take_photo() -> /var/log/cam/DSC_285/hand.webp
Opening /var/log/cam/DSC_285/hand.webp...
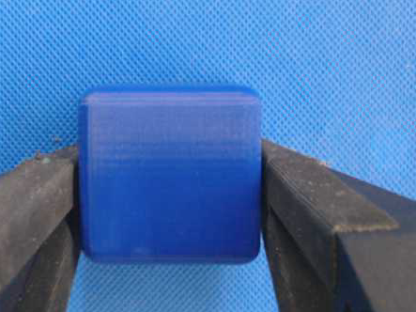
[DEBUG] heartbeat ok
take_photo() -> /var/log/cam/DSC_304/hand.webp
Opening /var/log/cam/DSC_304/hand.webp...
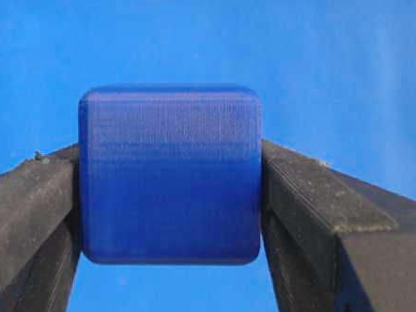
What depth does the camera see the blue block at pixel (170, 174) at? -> 13.7 cm
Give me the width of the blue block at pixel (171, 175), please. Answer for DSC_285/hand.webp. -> 4.2 cm
